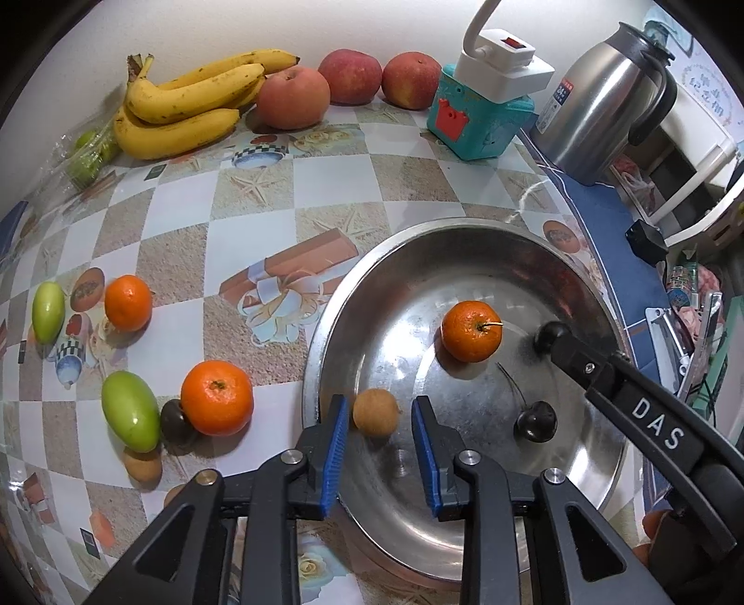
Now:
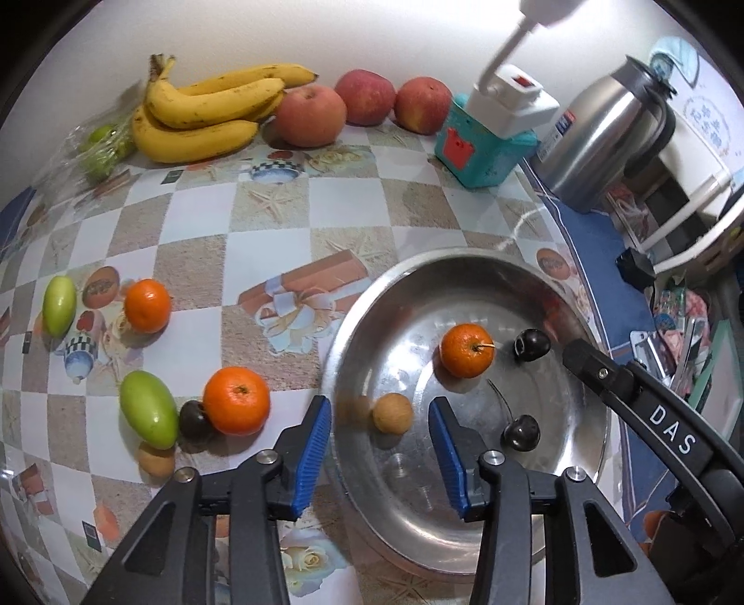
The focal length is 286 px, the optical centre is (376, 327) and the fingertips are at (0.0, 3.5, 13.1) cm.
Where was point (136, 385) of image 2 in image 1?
[116, 387]
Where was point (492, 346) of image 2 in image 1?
[499, 324]
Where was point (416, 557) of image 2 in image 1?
[418, 563]
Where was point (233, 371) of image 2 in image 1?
[210, 365]
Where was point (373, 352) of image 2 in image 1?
[365, 337]
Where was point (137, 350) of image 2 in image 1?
[122, 350]
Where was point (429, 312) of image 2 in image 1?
[428, 290]
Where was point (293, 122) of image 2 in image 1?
[274, 105]
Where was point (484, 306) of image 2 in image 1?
[489, 282]
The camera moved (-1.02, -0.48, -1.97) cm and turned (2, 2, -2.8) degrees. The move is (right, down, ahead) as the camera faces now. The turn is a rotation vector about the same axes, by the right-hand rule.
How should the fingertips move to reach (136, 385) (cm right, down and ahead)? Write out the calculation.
In image 1: (116, 387)
Lens distortion: too large to triangulate
Depth ≈ 11.7 cm
Right of the camera ≈ -13.6 cm
Down from the camera ≈ 3.3 cm
From the fingertips = (right, down, depth) - fingertips = (-13.6, 3.3, 11.7) - (0.0, 3.5, 13.1) = (-13.6, -0.2, -1.4) cm
If I closed now, would that point be between the fingertips? no
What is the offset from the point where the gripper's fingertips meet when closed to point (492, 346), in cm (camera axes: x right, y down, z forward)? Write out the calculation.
In image 1: (499, 324)
Lens distortion: small
Without the rotation = (499, 324) rotated by (-2, -2, 2.8) degrees = (487, 340)
Shift in y = 340 - 346 = -6 px, too small to triangulate
Depth ≈ 17.1 cm
Right of the camera ≈ 7.3 cm
Down from the camera ≈ 1.2 cm
From the fingertips = (right, down, depth) - fingertips = (7.3, 1.2, 17.1) - (0.0, 3.5, 13.1) = (7.3, -2.3, 4.0) cm
If I closed now, would that point be between the fingertips? no
